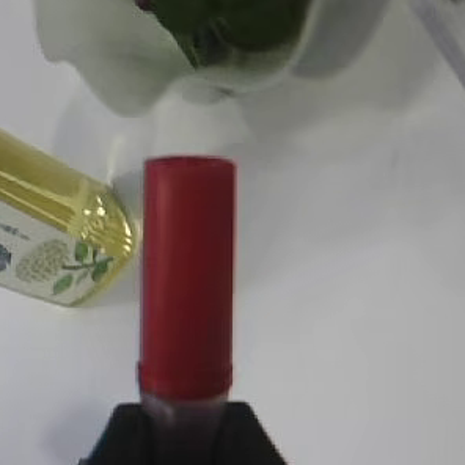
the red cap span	3.2 cm
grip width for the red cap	1.2 cm
